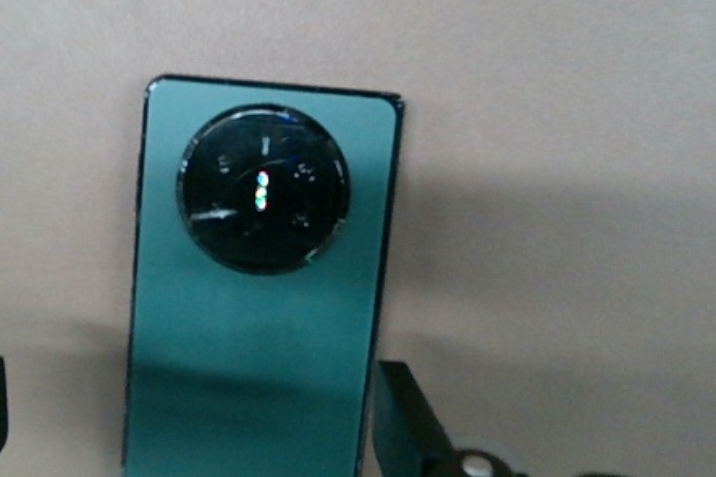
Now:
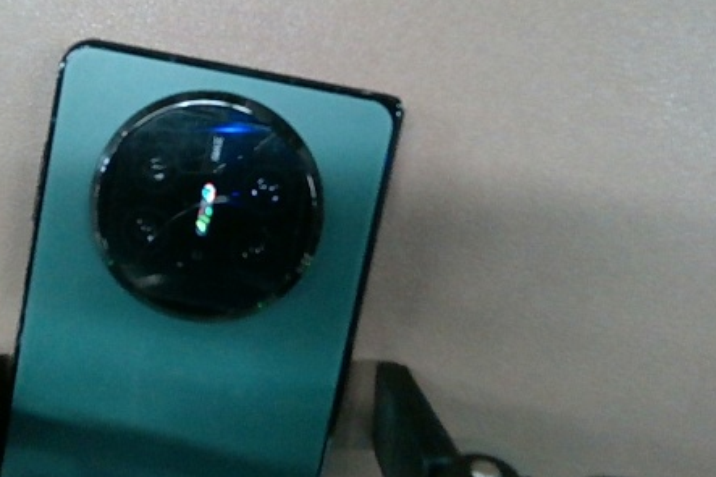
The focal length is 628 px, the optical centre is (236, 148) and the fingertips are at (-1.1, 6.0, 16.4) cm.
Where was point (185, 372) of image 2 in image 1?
[256, 314]
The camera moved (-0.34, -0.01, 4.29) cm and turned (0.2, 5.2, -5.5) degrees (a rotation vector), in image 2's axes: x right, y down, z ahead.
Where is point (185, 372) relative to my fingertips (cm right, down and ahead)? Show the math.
Same point in image 1: (256, 314)
Lens distortion: small
With the camera's turn undone = (256, 314) rotated by (-0.2, -5.2, 5.5) degrees = (183, 315)
Disparity in y = 315 − 372 = -57 px
Pixels from centre = 315 − 148 = 167 px
Depth = (focal length × move down − pixels from centre × move ahead) ÷ disparity = (628 × (-0.01) − 167 × 4.29) ÷ (-57) = (-6.28 − 716.43) ÷ (-57) = -722.71 ÷ (-57) = 12.7 cm
Right of the camera = (x − centre x) × depth ÷ focal length = (185 − 236) × 12.7 ÷ 628 = -1.0 cm
Down from the camera = (y − centre y) × depth ÷ focal length = (372 − 148) × 12.7 ÷ 628 = 4.5 cm
Offset = (right, down, depth) − fingertips = (-1.0, 4.5, 12.7) − (-1.1, 6.0, 16.4) = (0.1, -1.5, -3.7) cm
If I closed now, would that point be between the fingertips? no
